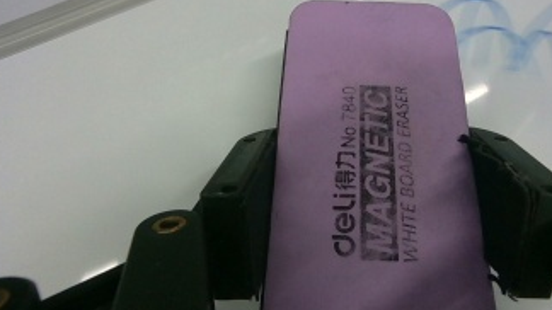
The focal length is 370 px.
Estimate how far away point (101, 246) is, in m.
0.114
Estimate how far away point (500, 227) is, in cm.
7.4
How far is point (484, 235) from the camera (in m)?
0.079
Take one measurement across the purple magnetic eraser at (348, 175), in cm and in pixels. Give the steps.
True size ≈ 4.4 cm
Opposite edges: (276, 175), (471, 175)
Apparent size = 471 - 276 = 195 px
